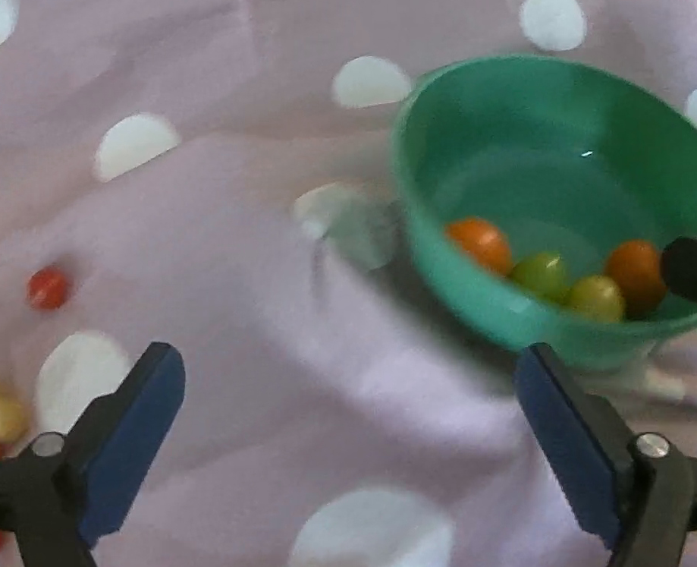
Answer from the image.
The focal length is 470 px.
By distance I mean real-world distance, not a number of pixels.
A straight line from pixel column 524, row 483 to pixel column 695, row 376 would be 13 cm long.
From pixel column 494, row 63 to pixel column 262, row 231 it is 18 cm.
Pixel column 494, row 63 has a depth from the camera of 26 cm.
